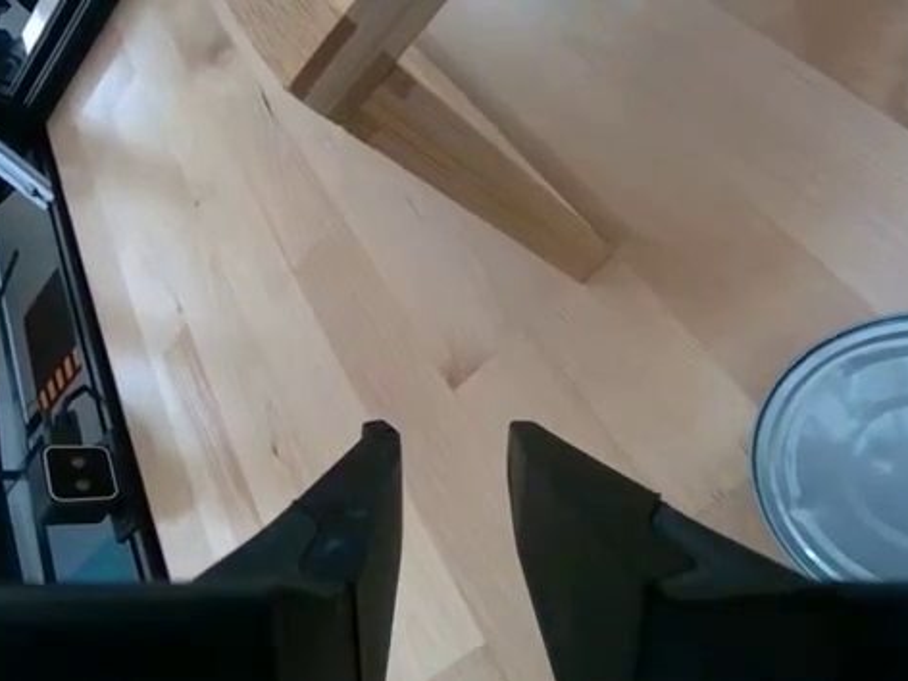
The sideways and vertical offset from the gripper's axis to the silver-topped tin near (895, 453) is 124 mm to the right and 30 mm down.
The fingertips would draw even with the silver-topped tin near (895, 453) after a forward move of 52 mm.
